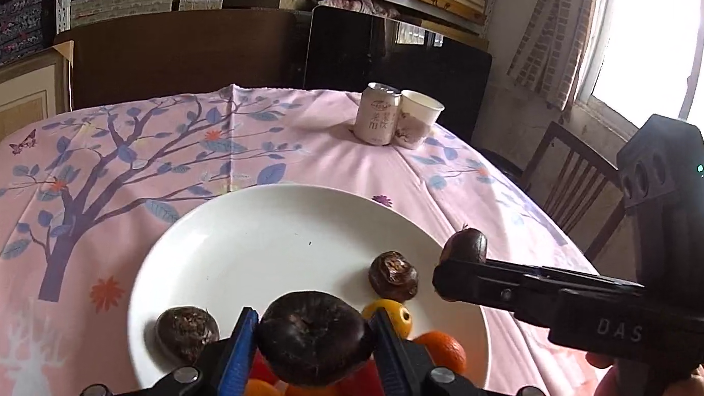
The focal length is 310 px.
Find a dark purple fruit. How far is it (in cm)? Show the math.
Location: (313, 339)
Edges: (269, 365), (354, 308)
Size in pixels = sqrt((354 - 269)^2 + (365 - 308)^2) = 102 px
Real size: about 3.8 cm
Depth = focal length * real size / size in pixels = 310 * 3.8 / 102 = 11.5 cm
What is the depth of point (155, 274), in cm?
19.5
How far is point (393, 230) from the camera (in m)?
0.286
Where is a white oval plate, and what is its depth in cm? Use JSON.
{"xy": [248, 246], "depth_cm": 25.9}
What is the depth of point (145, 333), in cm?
16.5
